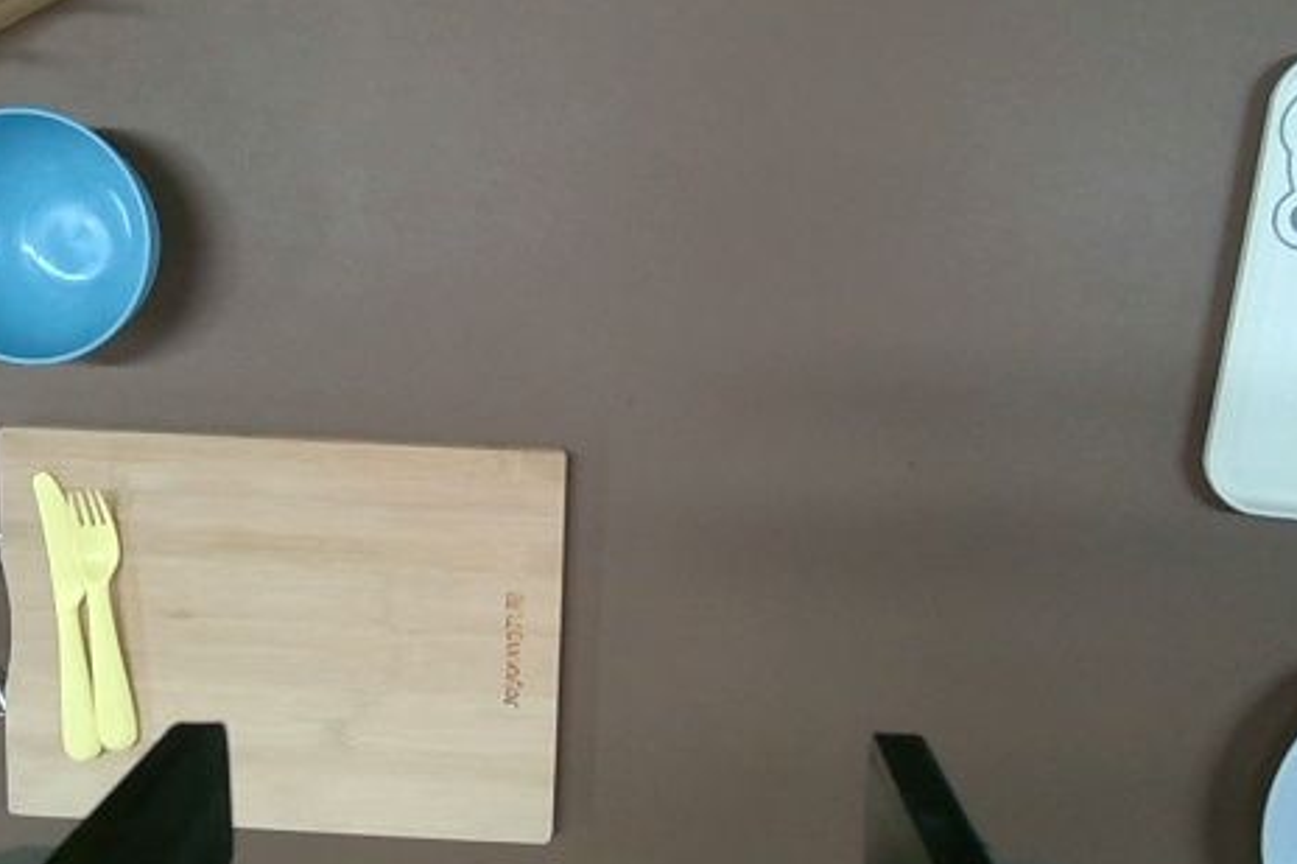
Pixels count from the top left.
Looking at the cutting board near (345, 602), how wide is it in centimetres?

My estimate is 32.3 centimeters.

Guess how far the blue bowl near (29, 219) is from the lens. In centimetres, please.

I'd estimate 60.2 centimeters.

